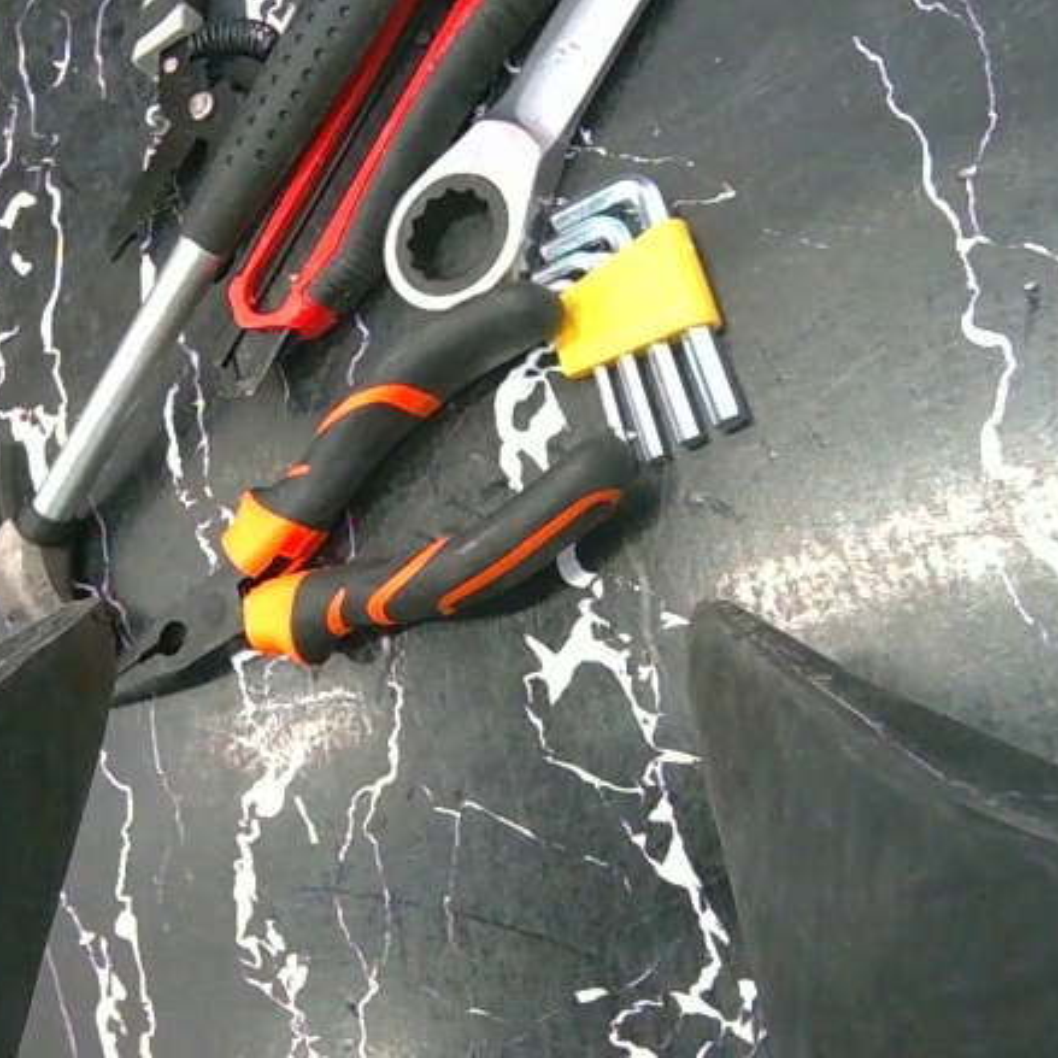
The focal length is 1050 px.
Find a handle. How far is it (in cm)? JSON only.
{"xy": [509, 321], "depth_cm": 21.5}
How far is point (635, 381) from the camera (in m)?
0.211
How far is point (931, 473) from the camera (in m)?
0.183
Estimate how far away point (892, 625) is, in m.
0.182
